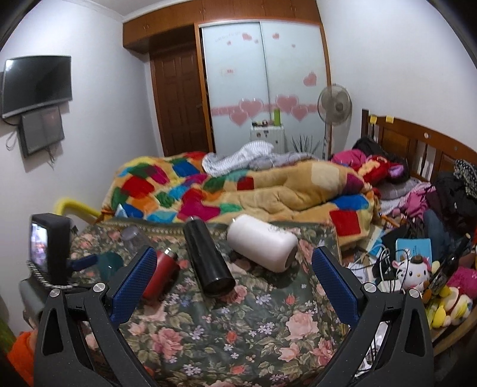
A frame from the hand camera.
In which horizontal direction must the red flask near x=158, y=277 be translated to be centred in the frame? Right.
Robot gripper fingers open to 5 in: is the black flask near x=208, y=255 narrow enough to fit between them? (Y/N) Y.
So if the black flask near x=208, y=255 were to go to where the red flask near x=158, y=277 is, what's that move in the camera's left/right, up/down and forward/back? 3.8 in left, 1.8 in down and 0.8 in back.
